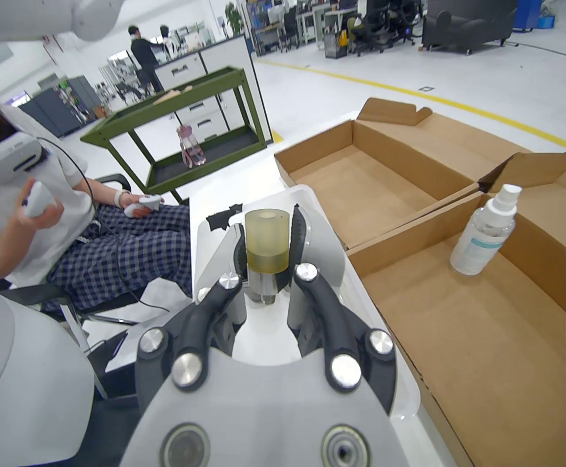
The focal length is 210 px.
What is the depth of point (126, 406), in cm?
52.6
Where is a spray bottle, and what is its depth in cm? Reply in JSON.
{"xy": [490, 226], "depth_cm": 19.8}
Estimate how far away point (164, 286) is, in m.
1.064
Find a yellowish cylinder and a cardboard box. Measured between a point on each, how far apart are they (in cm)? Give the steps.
Yellowish cylinder: at (266, 226), depth ≈ 10.5 cm
Cardboard box: at (384, 169), depth ≈ 44.4 cm
Offset across the image ≈ 27.0 cm
Depth offset = 44.4 - 10.5 = 33.9 cm
Distance = √(offset across the image² + depth offset²) = √(27.0² + 33.9²) = 43.3 cm
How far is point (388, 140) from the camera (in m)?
0.413
